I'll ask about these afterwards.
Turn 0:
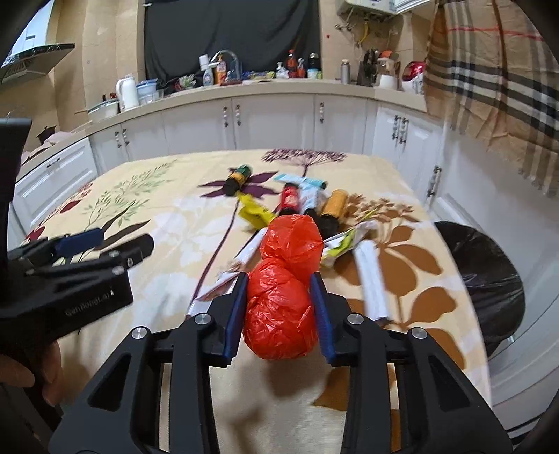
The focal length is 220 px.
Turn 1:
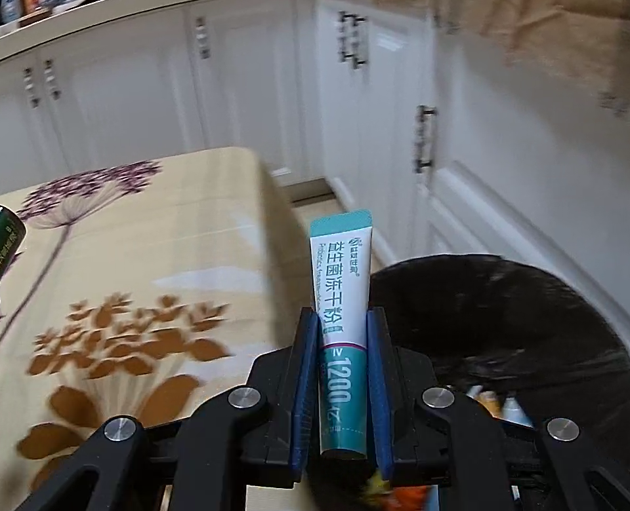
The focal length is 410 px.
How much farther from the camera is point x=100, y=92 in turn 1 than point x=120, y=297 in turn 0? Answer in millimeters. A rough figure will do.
845 mm

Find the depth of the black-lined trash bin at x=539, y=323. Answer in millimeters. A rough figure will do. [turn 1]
328 mm

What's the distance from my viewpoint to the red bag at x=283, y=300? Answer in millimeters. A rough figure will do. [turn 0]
96 mm

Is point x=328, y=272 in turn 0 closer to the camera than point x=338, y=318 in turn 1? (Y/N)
N

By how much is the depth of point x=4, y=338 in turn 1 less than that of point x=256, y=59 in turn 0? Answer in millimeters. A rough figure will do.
1063 mm

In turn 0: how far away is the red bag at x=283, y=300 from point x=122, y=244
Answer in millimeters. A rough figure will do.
111 mm

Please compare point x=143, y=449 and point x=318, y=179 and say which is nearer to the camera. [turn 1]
Point x=143, y=449

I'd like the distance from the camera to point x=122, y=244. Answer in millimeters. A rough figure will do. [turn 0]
115 mm

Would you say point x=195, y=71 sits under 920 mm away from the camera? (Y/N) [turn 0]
N

